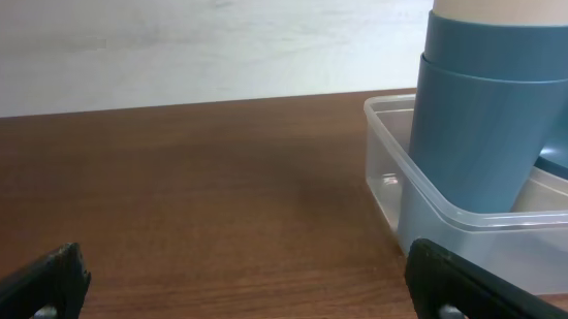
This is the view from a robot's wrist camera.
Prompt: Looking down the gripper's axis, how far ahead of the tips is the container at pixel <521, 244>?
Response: 9.5 centimeters.

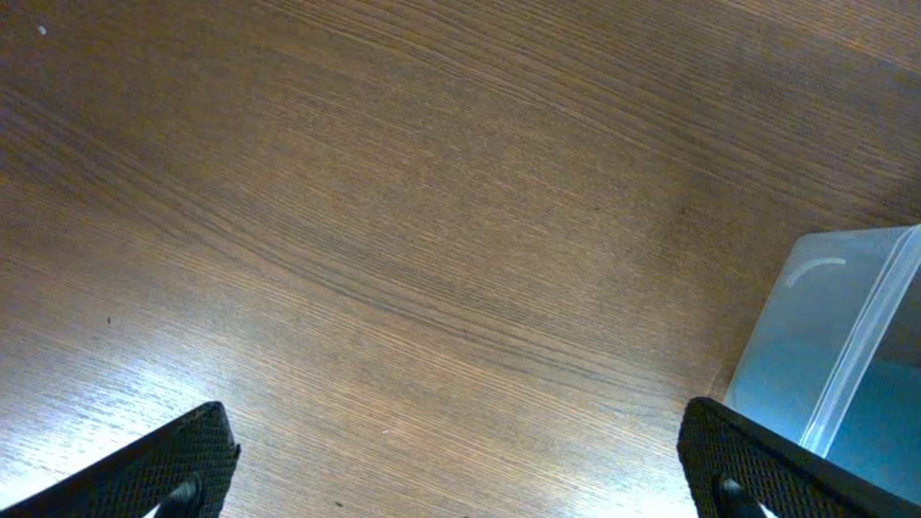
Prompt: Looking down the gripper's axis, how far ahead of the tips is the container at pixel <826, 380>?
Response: 9.3 centimeters.

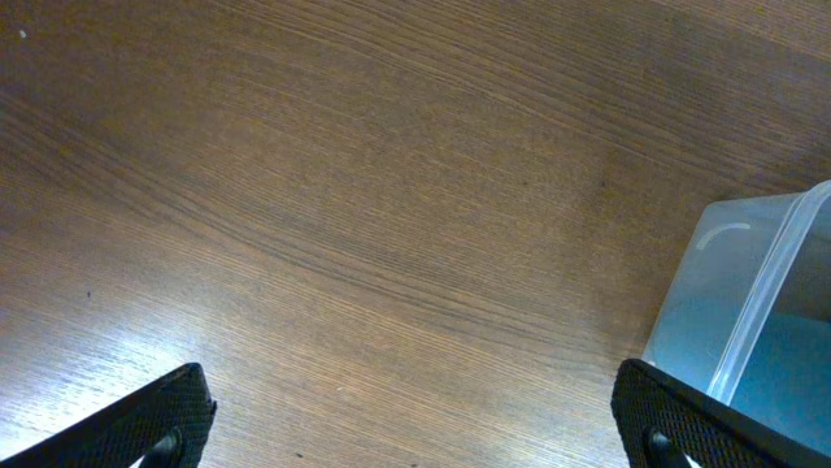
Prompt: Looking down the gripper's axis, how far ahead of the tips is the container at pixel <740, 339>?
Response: 8.7 centimeters.

